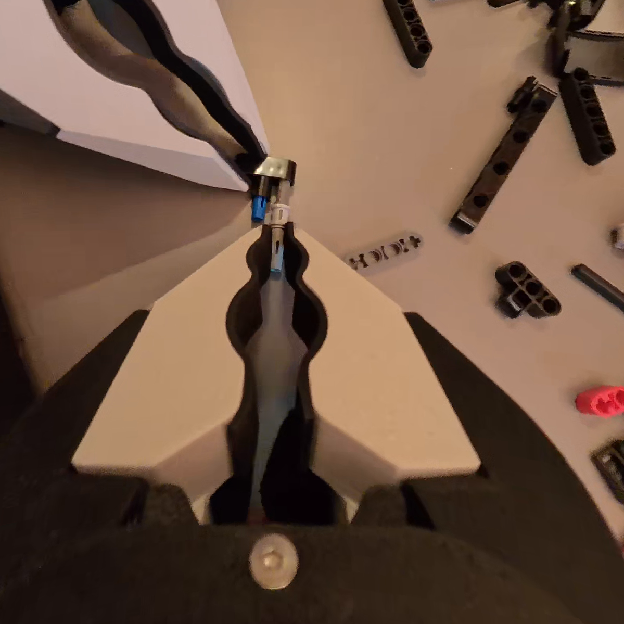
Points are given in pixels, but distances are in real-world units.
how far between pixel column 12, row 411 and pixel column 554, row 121 8.8 inches
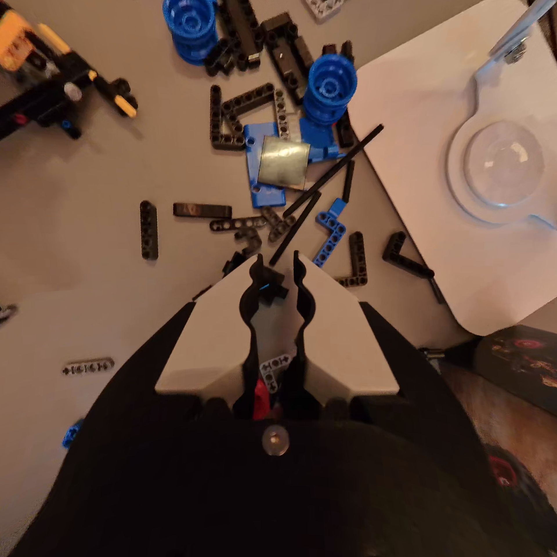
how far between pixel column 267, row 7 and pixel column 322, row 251 7.0 inches
